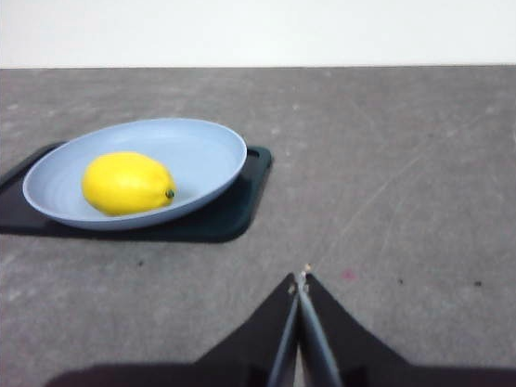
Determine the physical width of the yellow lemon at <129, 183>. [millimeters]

70 mm

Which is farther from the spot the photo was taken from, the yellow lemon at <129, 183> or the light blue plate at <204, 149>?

the light blue plate

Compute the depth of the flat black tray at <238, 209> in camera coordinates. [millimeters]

372 mm

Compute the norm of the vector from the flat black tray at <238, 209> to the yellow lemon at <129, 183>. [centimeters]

9.3 cm

